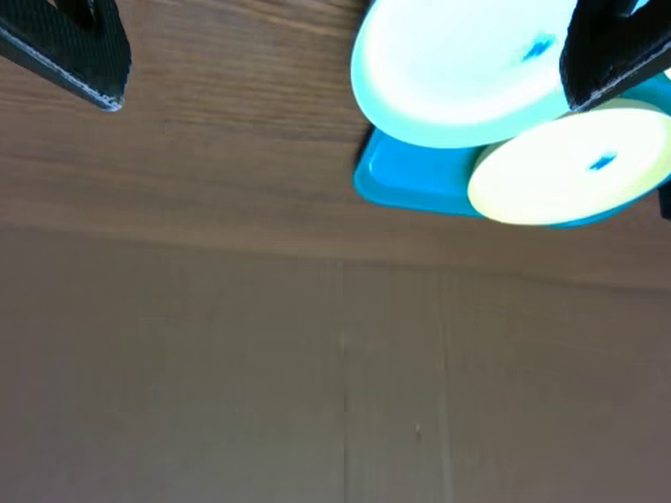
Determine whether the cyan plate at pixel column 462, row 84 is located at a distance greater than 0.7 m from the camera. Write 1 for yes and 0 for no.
0
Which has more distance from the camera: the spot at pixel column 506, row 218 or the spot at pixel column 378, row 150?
Probably the spot at pixel column 506, row 218.
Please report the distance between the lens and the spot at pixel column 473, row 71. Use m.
Depth: 0.327 m.
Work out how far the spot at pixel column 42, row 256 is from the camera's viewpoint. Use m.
It's roughly 0.563 m from the lens.
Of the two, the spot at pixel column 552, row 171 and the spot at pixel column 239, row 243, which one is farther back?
The spot at pixel column 239, row 243 is deeper.
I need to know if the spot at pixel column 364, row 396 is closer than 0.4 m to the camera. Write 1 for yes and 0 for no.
0
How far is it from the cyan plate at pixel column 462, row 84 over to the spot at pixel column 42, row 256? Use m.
0.524 m
